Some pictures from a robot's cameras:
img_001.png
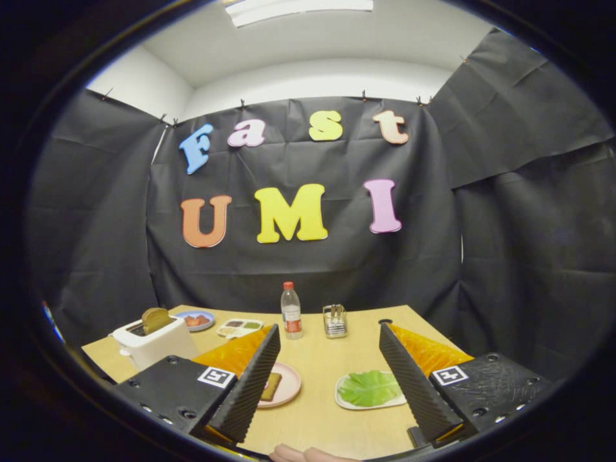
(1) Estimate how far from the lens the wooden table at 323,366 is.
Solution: 438 mm.
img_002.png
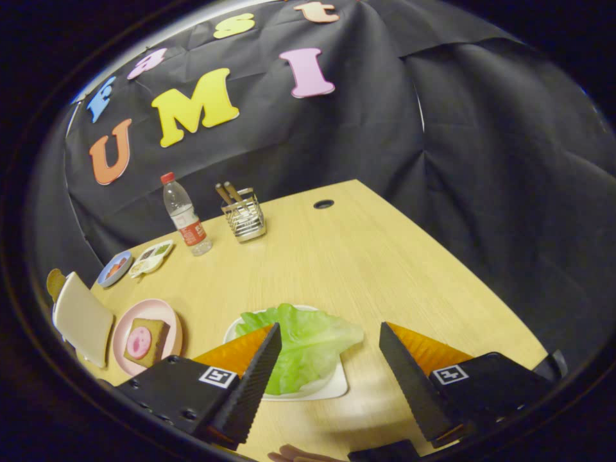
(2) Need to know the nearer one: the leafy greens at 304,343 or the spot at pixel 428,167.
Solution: The leafy greens at 304,343.
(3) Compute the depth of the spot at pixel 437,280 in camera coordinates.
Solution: 239 mm.
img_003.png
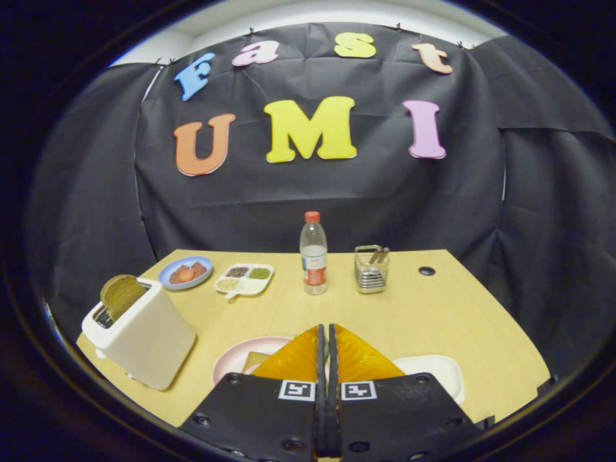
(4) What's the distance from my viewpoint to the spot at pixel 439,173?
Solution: 720 mm.
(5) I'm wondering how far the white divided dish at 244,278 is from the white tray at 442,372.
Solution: 563 mm.
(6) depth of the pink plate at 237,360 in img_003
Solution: 281 mm.
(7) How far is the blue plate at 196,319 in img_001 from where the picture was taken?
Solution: 719 mm.
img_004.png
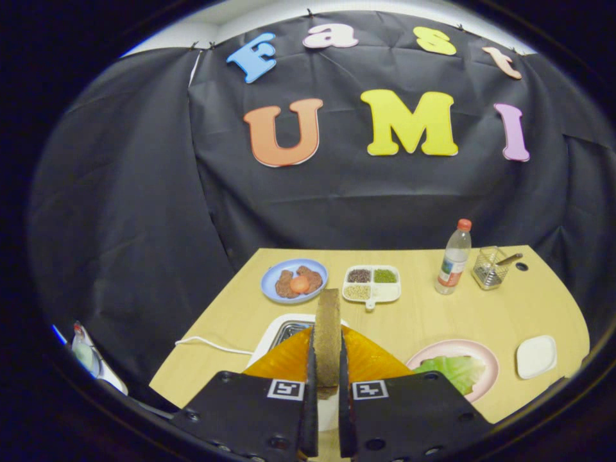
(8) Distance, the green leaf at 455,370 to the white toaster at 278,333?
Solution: 317 mm.
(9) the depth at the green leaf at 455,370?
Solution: 200 mm.
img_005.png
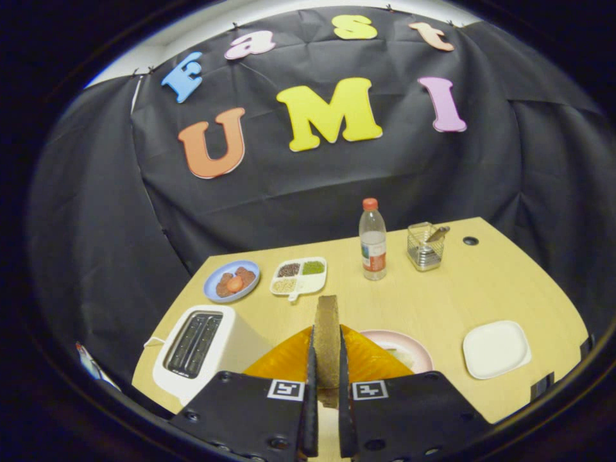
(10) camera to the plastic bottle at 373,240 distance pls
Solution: 453 mm.
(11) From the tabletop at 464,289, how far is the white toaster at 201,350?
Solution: 560 mm.
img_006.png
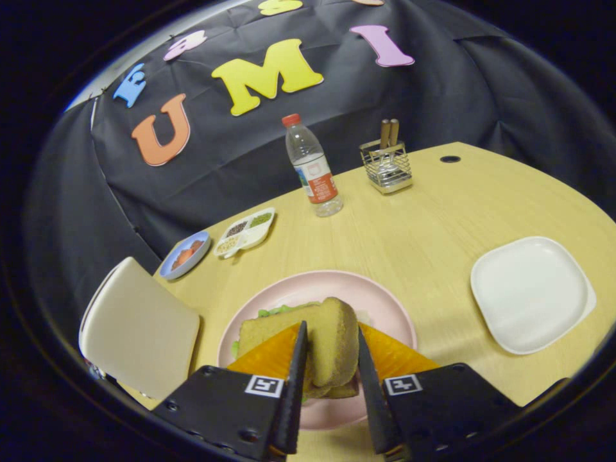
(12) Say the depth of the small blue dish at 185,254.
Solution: 523 mm.
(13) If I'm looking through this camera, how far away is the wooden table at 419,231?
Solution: 273 mm.
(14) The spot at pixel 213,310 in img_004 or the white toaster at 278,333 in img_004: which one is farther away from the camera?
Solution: The spot at pixel 213,310 in img_004.
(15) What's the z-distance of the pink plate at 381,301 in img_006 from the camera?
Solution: 181 mm.
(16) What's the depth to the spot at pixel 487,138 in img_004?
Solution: 504 mm.
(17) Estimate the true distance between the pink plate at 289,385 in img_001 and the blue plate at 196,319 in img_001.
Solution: 584 mm.
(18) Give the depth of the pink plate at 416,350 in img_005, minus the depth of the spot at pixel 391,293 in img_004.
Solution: -227 mm.
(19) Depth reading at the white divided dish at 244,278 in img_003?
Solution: 581 mm.
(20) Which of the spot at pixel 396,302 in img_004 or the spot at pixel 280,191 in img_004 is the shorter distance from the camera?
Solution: The spot at pixel 396,302 in img_004.
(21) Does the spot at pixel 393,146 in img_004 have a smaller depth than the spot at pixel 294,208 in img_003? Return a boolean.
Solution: True
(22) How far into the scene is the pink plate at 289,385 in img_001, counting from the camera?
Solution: 337 mm.
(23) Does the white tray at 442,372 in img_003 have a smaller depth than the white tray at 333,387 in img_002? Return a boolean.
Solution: False
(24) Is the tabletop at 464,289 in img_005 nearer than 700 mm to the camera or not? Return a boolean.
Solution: True
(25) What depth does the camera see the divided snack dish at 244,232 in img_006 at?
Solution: 489 mm.
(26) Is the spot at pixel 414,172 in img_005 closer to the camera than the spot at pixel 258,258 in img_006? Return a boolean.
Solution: False
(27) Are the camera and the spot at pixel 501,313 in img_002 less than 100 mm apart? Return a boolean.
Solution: False
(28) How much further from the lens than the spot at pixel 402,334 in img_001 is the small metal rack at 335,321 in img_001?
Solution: 505 mm.
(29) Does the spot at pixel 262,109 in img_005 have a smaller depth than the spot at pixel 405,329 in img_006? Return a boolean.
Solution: False
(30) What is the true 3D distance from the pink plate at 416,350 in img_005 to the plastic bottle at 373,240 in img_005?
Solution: 288 mm.
